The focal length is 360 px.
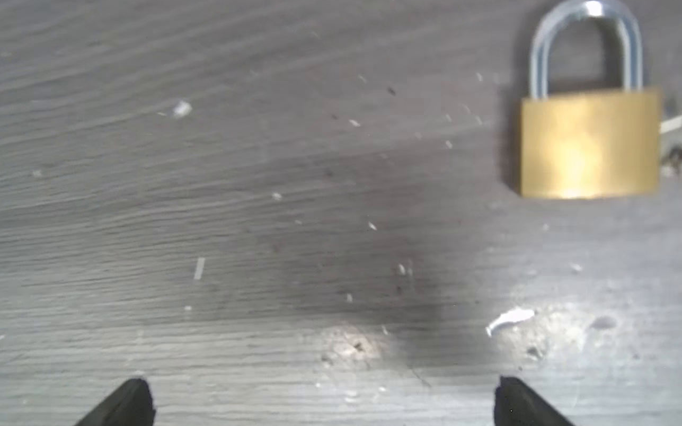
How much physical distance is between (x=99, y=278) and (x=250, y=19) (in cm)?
11.6

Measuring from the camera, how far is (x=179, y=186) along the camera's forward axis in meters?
0.133

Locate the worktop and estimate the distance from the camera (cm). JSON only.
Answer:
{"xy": [72, 170], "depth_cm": 13.9}

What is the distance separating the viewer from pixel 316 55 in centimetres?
11.9

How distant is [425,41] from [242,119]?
6.7 cm

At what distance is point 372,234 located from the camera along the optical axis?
0.126 m

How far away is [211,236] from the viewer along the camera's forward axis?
0.134m

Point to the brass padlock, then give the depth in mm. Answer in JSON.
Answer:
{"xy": [589, 142], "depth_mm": 104}

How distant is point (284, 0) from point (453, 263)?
10.1 centimetres

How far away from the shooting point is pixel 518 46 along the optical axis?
11.1cm

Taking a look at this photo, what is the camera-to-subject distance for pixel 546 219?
0.385ft

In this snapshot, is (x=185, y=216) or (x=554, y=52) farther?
(x=185, y=216)

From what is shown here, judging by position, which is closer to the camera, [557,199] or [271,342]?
[557,199]

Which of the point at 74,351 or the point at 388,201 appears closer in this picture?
the point at 388,201

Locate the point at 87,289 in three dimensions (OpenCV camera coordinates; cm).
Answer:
(-10.8, 3.0, 14.6)

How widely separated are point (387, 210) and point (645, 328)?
3.39 inches

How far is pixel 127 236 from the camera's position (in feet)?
0.458

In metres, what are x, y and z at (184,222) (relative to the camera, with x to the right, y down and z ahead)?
(-0.061, 0.003, 0.135)

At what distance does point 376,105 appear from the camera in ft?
0.391
